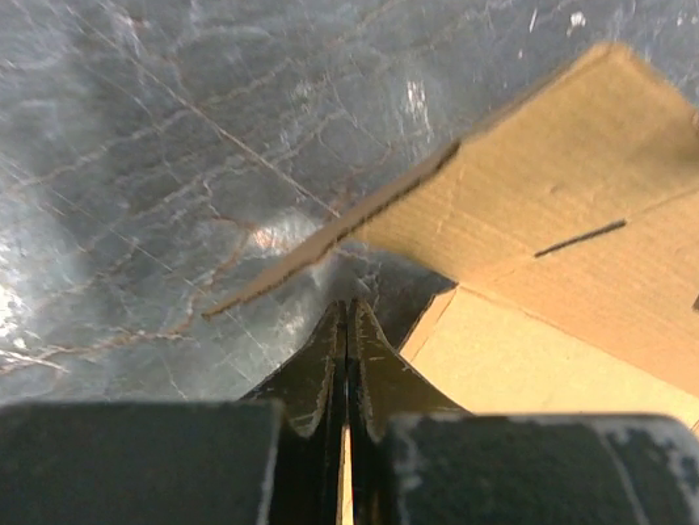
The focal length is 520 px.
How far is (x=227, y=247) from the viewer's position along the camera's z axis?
0.150 m

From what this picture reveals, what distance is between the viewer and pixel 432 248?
0.167 m

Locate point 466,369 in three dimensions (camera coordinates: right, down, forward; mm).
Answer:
(44, 40, 195)

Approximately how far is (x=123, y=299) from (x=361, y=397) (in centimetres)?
8.6

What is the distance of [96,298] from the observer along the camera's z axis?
138 millimetres

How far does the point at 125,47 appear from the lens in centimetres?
12.8

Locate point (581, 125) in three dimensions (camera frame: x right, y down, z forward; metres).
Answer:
(0.048, -0.028, 0.105)

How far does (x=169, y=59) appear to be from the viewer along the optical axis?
133mm

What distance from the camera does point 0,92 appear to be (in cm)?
11.9

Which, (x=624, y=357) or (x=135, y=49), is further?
(x=624, y=357)

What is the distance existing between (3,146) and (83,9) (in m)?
0.038

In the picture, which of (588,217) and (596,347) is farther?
(596,347)

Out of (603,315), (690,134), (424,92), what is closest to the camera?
(690,134)

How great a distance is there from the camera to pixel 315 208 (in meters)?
0.160

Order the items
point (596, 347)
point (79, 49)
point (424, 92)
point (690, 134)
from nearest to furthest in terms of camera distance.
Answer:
point (690, 134) → point (79, 49) → point (424, 92) → point (596, 347)

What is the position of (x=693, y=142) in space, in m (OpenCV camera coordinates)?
(0.072, -0.025, 0.105)

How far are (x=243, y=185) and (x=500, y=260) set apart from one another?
0.278 feet

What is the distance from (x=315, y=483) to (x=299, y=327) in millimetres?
114

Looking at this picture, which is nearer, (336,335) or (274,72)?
(336,335)

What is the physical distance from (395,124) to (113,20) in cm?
8.6

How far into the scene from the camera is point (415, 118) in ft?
0.556

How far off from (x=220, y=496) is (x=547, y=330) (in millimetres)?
197

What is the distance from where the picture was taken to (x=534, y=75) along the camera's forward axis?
0.618ft
